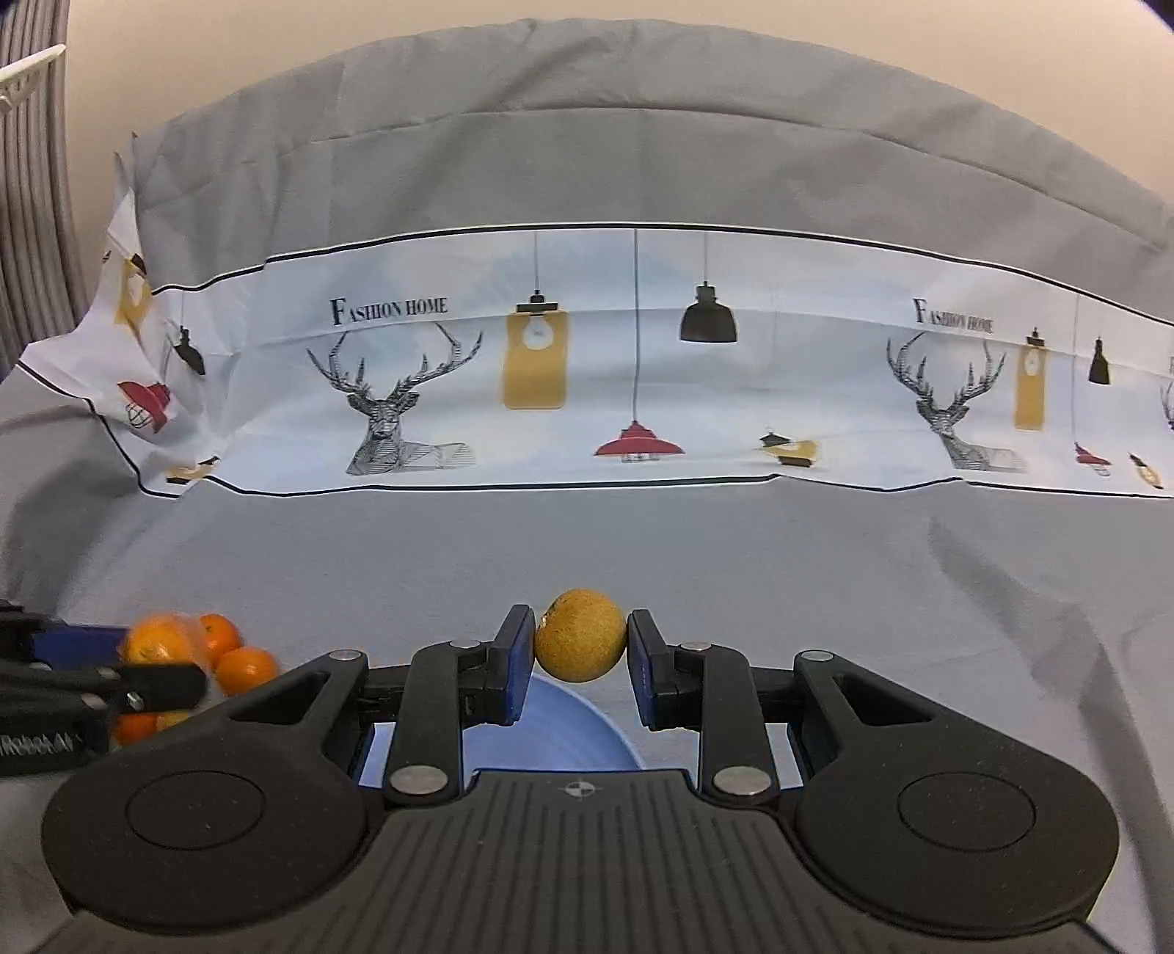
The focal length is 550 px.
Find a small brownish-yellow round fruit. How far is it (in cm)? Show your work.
Position in the image: (580, 637)
Edge pixels: (580, 589), (580, 682)
Span in the image = 682 − 589 = 93 px
Actual span ≈ 2.5 cm
Distance from the camera = focal length × actual span / span in the image = 550 × 2.5 / 93 = 14.8 cm
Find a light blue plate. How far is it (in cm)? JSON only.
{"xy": [560, 733], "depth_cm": 27.2}
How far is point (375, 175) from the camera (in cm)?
46.5
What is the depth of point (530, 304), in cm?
52.9
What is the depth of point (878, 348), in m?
0.518
